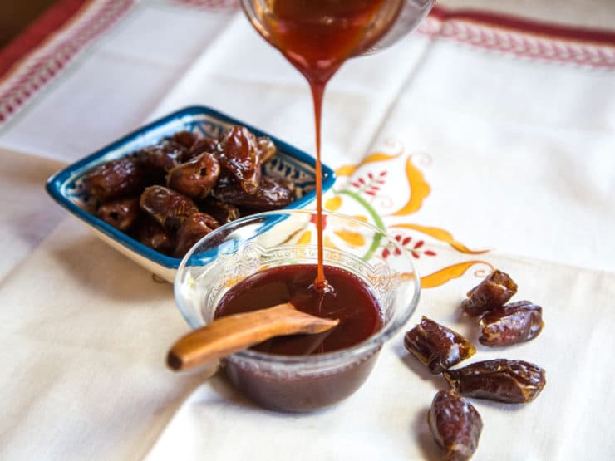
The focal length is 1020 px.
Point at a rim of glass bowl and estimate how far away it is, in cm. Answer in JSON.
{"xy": [316, 357], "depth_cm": 37.6}
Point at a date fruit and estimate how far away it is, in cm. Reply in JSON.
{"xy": [499, 380], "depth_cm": 41.0}
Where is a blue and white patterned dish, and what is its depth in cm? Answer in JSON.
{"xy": [153, 134], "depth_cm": 54.0}
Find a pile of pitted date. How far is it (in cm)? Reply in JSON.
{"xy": [186, 188], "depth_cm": 47.2}
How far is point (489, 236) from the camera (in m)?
0.510
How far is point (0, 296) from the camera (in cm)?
48.0
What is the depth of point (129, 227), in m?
0.487
